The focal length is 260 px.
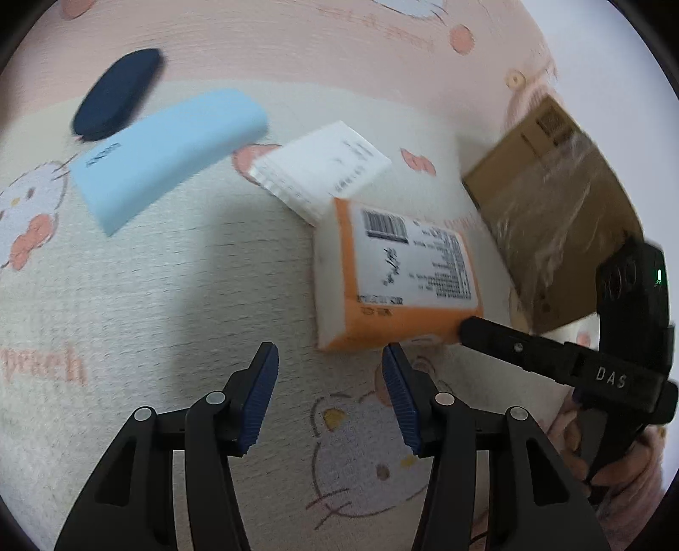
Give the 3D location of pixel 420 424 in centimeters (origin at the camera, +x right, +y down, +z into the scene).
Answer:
(2.5, 4.3, 6.8)

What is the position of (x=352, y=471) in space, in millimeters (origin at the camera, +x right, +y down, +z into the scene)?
(9, 112, 127)

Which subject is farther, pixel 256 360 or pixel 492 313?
pixel 492 313

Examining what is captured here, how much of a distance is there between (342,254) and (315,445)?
0.107m

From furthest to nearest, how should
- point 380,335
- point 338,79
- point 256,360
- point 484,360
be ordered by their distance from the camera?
point 338,79 > point 484,360 > point 380,335 > point 256,360

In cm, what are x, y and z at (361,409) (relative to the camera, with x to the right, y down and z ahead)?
(1.5, 7.6, 14.6)

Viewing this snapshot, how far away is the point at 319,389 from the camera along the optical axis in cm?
14.1

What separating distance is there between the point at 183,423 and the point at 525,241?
357mm

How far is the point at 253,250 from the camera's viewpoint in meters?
0.156

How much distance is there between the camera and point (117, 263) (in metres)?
0.115

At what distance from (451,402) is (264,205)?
0.162 metres

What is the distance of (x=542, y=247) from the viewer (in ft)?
0.785

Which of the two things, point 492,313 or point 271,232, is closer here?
point 271,232

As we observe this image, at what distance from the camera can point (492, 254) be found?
282 mm

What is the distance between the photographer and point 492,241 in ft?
0.977

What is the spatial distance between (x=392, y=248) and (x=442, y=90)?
0.433 meters

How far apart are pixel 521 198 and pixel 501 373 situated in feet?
0.684

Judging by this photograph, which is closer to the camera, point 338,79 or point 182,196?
point 182,196

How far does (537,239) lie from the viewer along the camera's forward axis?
244 millimetres

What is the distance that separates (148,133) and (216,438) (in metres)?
0.187

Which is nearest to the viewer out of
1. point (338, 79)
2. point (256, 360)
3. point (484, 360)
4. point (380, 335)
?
point (256, 360)

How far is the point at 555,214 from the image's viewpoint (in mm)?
214

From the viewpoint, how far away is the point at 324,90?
0.270 meters
